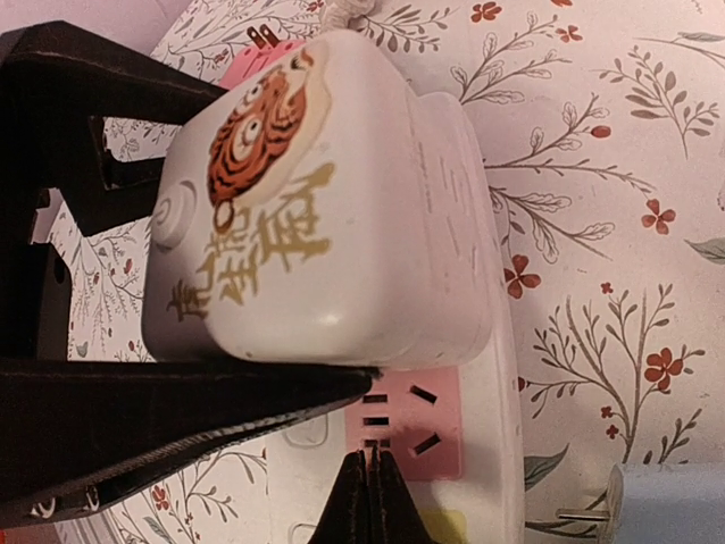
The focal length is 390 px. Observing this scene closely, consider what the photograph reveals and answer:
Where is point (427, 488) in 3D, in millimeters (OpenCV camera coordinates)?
(17, 56, 89)

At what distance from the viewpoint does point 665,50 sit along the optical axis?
4.31 inches

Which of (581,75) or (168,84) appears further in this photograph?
(581,75)

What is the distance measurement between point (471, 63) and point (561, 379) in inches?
5.37

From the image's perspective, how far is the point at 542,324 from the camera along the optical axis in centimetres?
11.4

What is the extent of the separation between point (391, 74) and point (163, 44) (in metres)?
0.44

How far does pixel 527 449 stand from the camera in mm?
106

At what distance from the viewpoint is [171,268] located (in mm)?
65

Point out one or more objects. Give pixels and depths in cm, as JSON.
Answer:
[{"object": "power strip", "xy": [492, 429], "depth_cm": 8.6}]

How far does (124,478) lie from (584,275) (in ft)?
0.45

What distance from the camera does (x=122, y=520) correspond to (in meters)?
0.19

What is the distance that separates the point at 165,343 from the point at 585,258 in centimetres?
12.1

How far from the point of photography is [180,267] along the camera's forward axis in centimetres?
6.3

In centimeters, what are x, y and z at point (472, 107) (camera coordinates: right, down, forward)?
(4.5, -6.8, 14.7)

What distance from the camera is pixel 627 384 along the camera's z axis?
96 mm

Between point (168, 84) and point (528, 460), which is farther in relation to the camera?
point (528, 460)

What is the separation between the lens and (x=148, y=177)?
100 millimetres

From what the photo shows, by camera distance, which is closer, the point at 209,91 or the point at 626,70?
the point at 209,91
